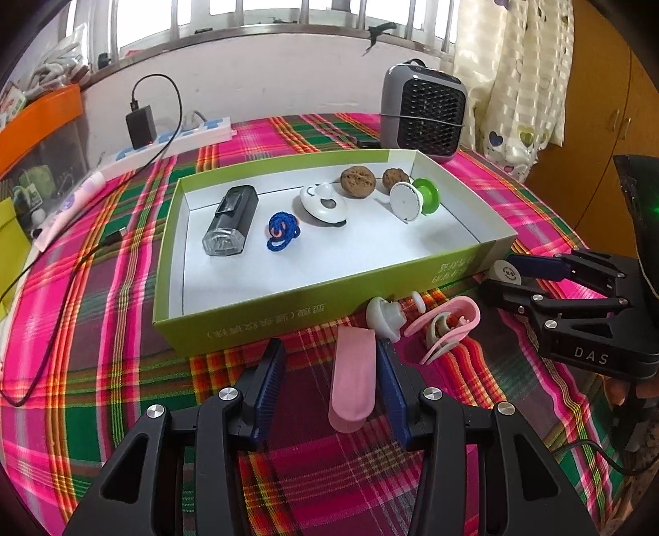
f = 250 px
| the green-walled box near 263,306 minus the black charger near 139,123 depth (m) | -0.142 |
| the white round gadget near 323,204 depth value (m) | 0.180 |
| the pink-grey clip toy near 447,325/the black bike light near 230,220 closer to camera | pink-grey clip toy |
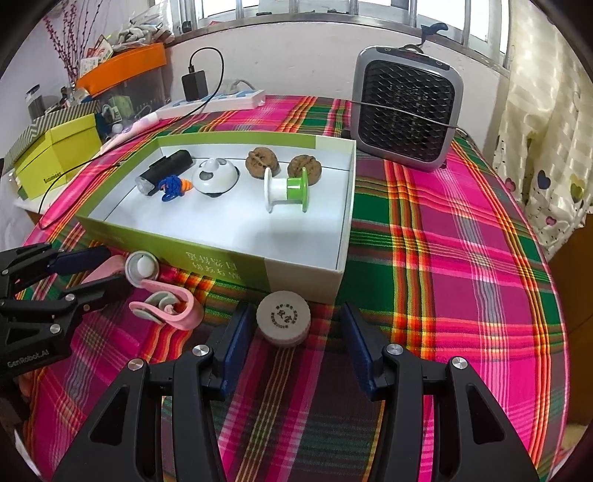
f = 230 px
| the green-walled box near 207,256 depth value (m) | 0.116 |
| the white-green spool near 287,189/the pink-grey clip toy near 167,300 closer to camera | pink-grey clip toy |
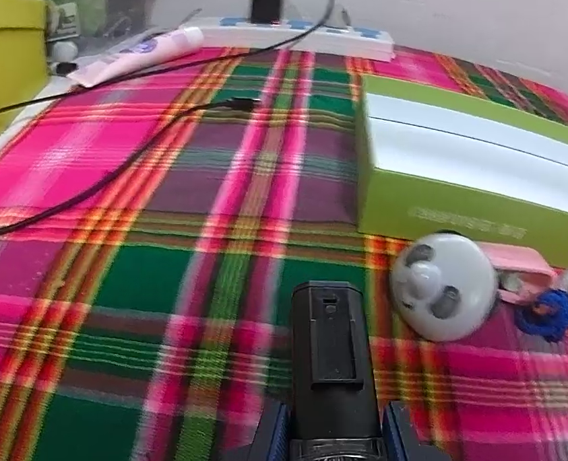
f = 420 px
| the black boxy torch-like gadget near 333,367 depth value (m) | 0.111 |
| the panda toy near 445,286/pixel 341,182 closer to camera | panda toy near 445,286 |
